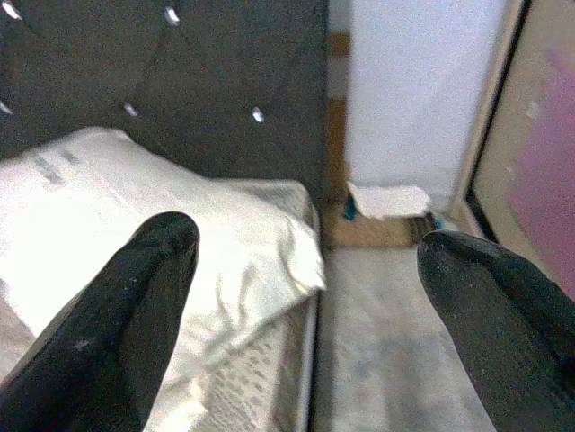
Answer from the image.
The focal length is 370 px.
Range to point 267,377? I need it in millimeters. 460 mm
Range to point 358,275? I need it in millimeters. 1054 mm
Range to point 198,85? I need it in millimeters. 696 mm
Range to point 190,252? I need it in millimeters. 98 mm
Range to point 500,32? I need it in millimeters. 945 mm
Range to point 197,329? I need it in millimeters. 415 mm
